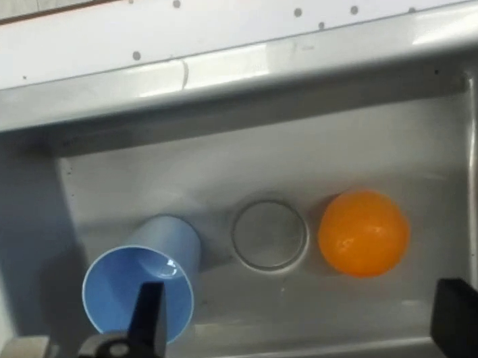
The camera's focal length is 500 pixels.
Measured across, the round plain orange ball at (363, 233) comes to 4.0 centimetres.
